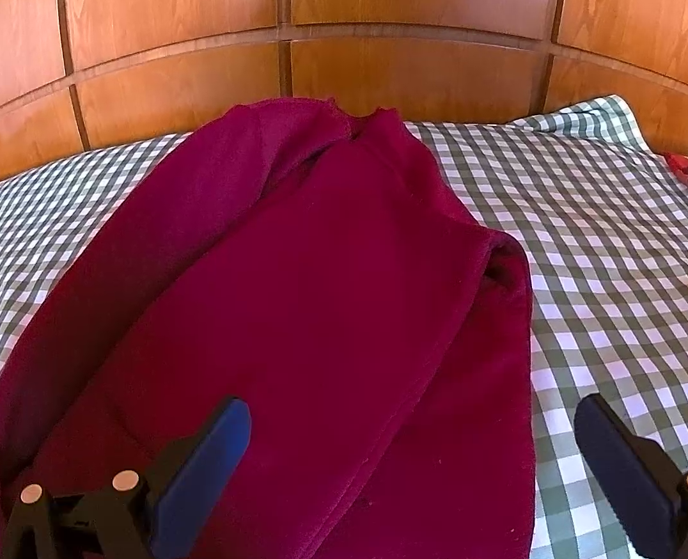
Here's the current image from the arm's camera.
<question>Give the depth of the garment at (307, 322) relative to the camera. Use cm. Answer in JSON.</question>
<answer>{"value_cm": 23.4}</answer>
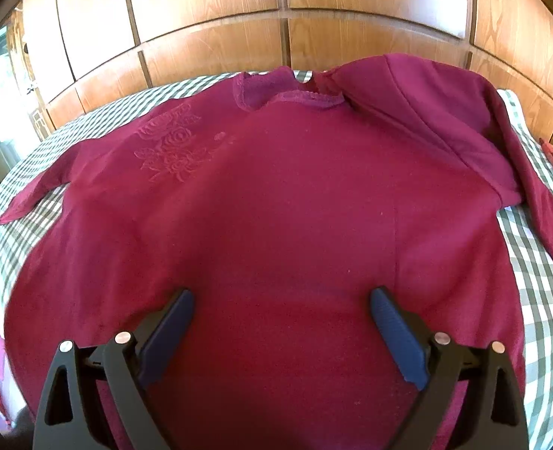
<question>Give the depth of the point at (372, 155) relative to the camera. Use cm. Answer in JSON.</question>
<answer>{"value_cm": 16.1}</answer>
